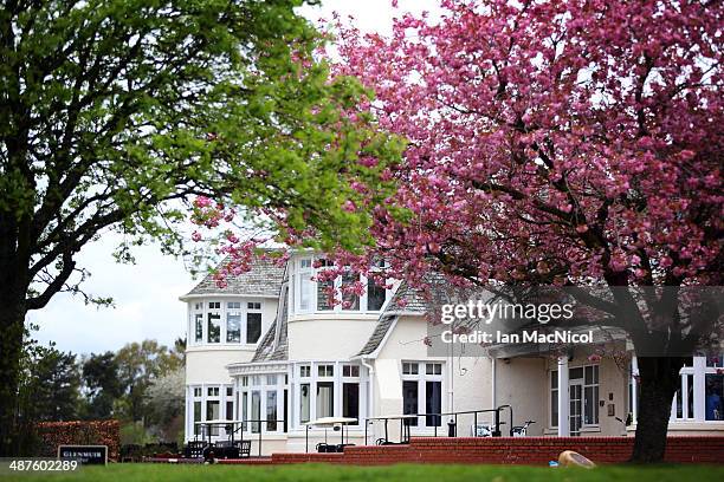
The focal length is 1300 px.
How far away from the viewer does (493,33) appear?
1991 cm

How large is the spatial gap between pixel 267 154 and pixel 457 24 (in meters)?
3.92

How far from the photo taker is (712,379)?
95.4 ft

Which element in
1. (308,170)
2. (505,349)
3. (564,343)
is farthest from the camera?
(505,349)

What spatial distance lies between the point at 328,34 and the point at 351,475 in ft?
28.1

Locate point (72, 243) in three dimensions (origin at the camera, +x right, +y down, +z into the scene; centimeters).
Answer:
(-475, 5, 2131)

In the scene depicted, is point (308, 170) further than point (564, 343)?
No

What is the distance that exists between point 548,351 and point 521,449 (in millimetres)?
5471

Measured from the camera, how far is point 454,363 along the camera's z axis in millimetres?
37938

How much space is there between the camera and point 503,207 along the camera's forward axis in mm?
21859

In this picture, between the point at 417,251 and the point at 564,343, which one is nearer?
the point at 417,251

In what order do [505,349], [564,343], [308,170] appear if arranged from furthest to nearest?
[505,349] > [564,343] > [308,170]

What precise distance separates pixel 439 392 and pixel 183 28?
65.7 ft

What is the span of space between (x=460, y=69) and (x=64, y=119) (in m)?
6.26

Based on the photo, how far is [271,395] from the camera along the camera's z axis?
43.1m

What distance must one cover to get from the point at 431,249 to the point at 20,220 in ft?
21.3

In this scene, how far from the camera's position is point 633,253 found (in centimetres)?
1998

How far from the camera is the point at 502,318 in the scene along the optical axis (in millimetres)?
25125

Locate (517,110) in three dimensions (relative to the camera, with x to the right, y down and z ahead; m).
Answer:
(2.37, -1.99, 19.81)

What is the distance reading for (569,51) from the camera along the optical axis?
19.9 meters

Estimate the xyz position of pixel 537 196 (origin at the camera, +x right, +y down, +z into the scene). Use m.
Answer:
(2.92, -0.74, 21.61)

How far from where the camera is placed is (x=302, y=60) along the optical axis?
21094 millimetres

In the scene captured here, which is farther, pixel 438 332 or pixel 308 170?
pixel 438 332
